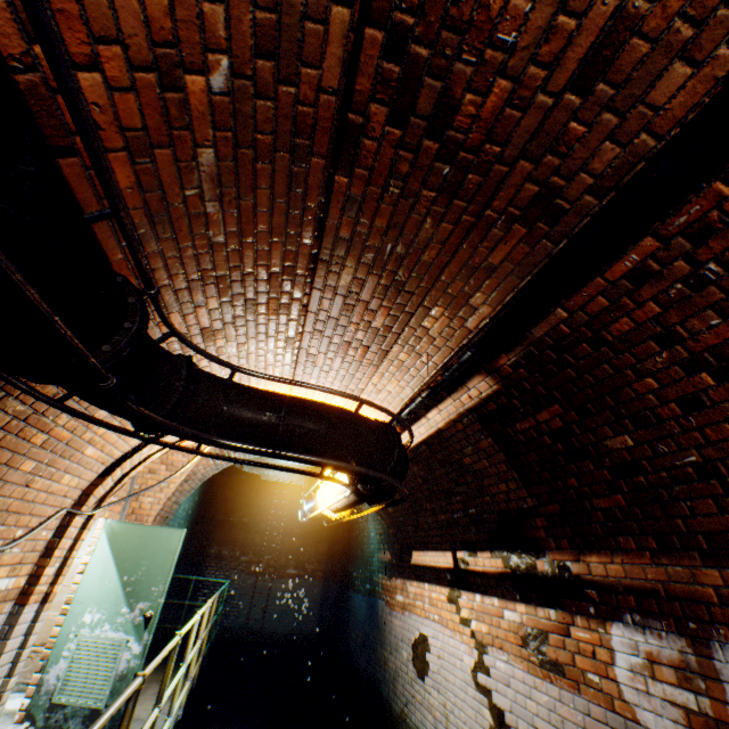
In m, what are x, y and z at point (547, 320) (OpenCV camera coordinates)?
(1.23, -0.30, 2.46)

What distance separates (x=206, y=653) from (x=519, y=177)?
30.4ft

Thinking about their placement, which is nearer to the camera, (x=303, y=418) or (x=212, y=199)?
(x=212, y=199)

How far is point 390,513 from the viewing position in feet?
22.7

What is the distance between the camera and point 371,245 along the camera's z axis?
229 cm

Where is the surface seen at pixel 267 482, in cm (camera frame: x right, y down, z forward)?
(-321, 389, 1202)

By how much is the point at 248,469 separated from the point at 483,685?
962 inches

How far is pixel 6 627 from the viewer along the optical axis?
3.04 m

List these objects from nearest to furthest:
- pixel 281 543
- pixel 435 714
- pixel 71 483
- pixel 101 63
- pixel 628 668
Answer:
pixel 101 63 → pixel 628 668 → pixel 71 483 → pixel 435 714 → pixel 281 543

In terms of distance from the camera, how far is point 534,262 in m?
2.23

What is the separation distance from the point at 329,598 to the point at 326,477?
1012 cm

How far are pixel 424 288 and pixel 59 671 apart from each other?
234 inches

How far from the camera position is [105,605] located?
14.9ft

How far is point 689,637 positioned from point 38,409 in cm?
438

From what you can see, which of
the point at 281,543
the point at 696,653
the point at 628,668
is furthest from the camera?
the point at 281,543

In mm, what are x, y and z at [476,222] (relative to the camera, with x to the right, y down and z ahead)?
(669, -845, 2172)

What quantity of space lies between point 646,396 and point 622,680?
201cm

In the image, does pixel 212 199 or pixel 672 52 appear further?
pixel 212 199

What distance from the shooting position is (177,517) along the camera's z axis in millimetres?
8281

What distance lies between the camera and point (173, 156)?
1729 millimetres

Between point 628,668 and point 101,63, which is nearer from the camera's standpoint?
point 101,63

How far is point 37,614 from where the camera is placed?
129 inches

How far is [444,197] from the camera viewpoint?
1938mm
